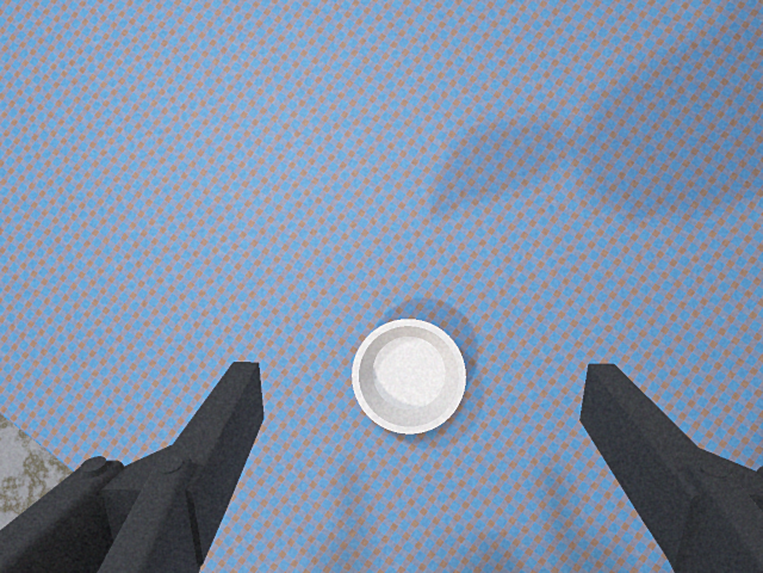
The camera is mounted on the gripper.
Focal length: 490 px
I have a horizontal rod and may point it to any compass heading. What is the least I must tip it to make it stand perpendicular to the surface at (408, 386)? 90°
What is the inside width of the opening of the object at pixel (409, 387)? 0.053 meters
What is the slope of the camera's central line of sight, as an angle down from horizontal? 85°
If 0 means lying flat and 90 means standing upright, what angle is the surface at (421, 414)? 66°
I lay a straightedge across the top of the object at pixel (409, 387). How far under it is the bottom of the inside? 0.014 meters
